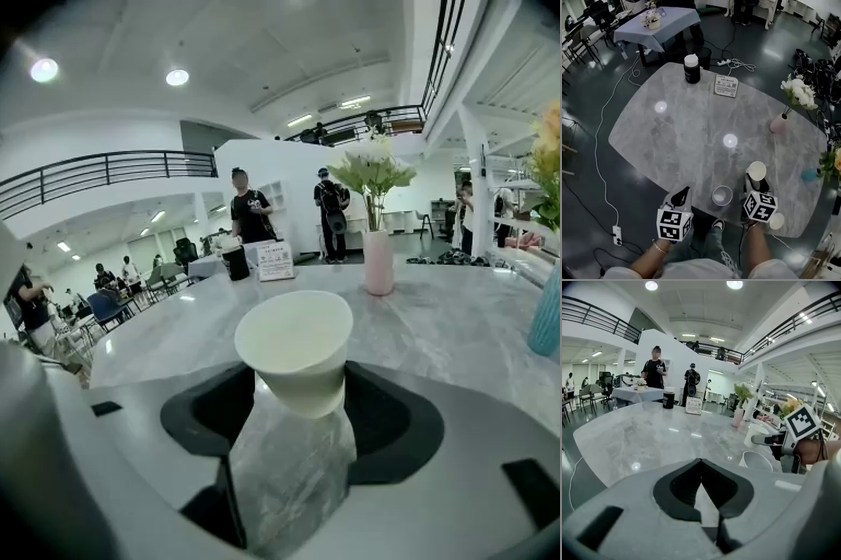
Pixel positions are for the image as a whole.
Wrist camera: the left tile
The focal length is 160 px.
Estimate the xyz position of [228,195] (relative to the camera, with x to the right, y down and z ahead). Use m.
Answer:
(-1.444, -2.291, 4.176)

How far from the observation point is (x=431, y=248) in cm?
252.8

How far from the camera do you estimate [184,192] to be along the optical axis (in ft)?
12.108

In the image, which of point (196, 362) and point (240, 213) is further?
point (240, 213)

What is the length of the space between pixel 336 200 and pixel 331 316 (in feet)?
9.718

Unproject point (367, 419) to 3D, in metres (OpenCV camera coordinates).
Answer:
(0.039, 0.067, 0.057)

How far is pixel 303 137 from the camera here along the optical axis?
4056mm

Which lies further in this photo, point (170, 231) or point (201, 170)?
point (170, 231)

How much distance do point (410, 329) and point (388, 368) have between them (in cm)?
8.1

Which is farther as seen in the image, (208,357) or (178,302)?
(178,302)

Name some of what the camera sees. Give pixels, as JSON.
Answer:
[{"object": "cream cup", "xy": [295, 341]}]

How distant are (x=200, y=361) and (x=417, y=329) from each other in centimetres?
33.6

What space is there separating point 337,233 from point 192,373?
2.848 metres

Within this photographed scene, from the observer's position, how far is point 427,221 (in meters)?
3.265

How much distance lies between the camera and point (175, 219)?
14.573 feet

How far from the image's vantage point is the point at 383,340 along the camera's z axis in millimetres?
190

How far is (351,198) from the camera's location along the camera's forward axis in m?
2.860

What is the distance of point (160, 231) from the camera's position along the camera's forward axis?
4297mm
